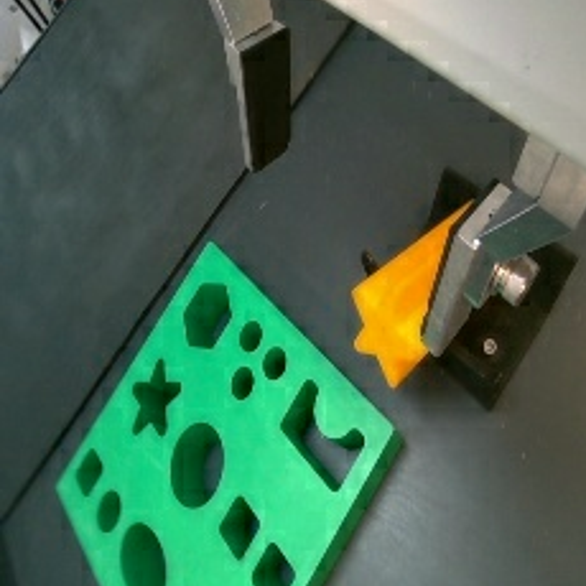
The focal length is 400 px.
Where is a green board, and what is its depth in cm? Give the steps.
Pixel: (222, 480)
Edges: (111, 402), (342, 546)
Span in the image = sqrt((342 - 111)**2 + (546 - 402)**2) = 272 px
Real span ~ 24.1 cm
Distance = focal length * real span / span in the image = 400 * 24.1 / 272 = 35.4 cm
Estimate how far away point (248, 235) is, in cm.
45.0
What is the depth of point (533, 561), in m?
0.28
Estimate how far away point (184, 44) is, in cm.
42.9
